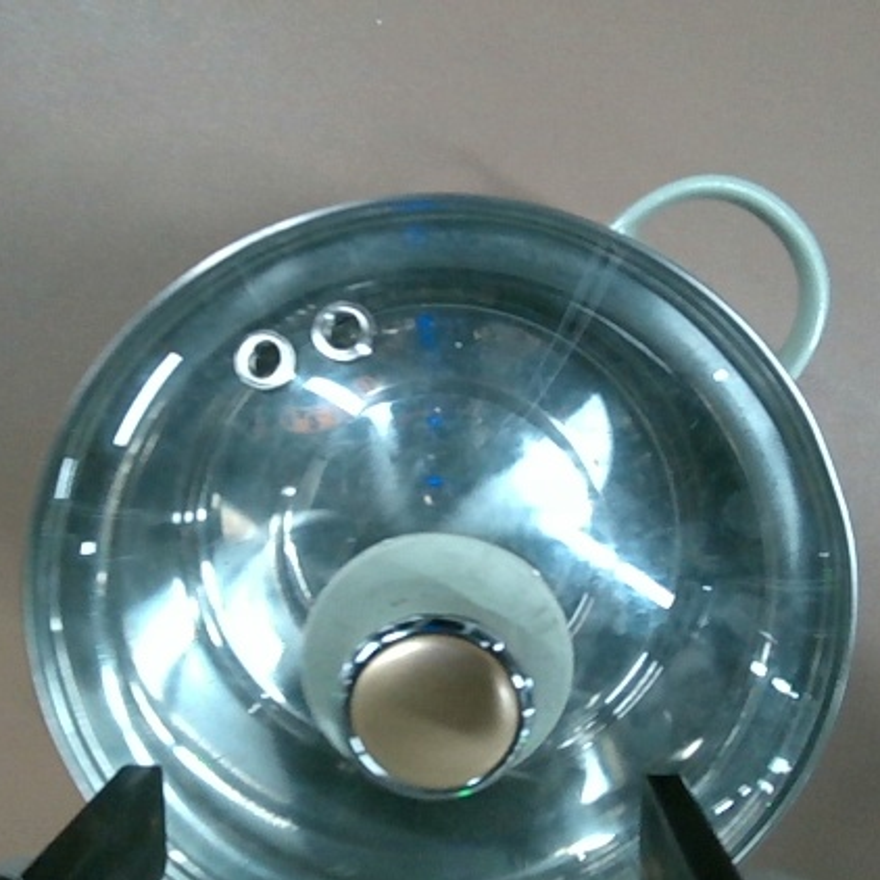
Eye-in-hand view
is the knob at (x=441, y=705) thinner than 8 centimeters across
Yep.
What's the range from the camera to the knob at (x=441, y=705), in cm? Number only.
17.5
